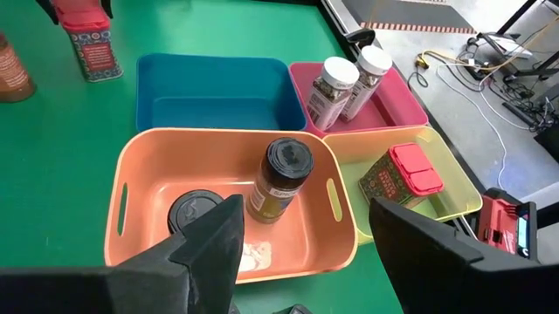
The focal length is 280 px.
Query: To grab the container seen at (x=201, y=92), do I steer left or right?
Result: Left, no doubt.
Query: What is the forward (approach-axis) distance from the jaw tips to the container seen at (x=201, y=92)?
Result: The container seen at (x=201, y=92) is 31.0 centimetres ahead.
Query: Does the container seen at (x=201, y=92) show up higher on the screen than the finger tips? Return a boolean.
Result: True.
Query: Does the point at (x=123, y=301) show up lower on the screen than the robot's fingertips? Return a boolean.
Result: True.
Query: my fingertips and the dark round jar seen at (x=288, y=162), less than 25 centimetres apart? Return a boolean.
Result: true
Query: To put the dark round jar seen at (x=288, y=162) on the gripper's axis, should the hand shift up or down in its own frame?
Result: Shift down.
